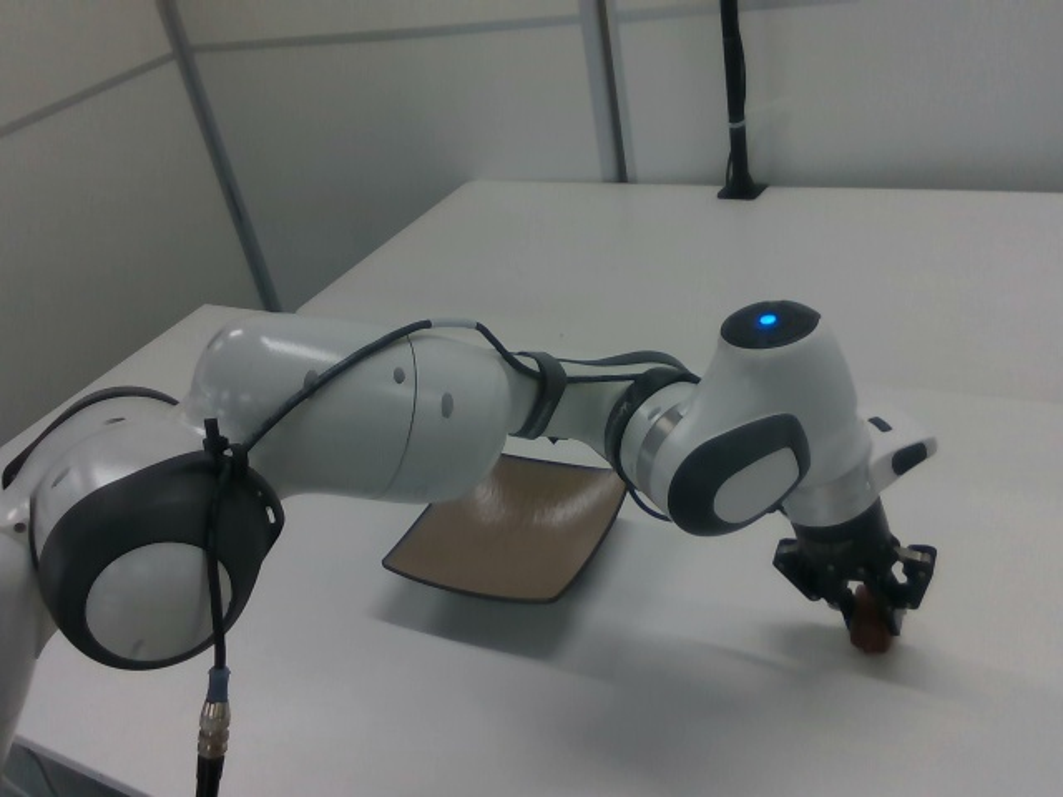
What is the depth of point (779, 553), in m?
0.895
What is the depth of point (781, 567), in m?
0.897
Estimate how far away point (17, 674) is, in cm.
55.1
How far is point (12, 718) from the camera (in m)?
0.564
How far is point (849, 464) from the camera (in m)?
0.755
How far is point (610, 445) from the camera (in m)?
0.781
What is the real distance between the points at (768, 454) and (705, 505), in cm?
5.6
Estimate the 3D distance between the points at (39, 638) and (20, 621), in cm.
2.7
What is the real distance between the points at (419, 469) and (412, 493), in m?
0.023
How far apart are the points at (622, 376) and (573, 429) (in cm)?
5.6
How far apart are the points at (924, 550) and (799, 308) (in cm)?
25.9
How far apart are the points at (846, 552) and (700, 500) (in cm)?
18.1
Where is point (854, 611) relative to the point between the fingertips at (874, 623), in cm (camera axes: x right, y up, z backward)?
-1.6, 0.9, -0.8
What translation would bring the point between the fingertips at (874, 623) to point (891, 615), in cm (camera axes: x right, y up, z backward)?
0.2, 1.5, 3.6
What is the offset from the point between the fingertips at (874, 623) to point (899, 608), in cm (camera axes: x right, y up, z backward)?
0.8, 2.2, 4.0
